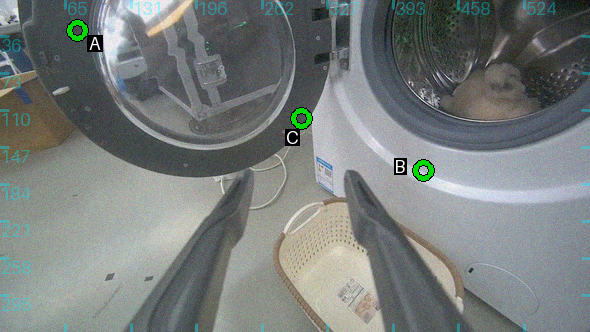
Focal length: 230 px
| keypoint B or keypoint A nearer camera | Keypoint A. |
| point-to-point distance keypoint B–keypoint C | 0.261 m. |
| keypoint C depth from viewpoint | 0.477 m. |
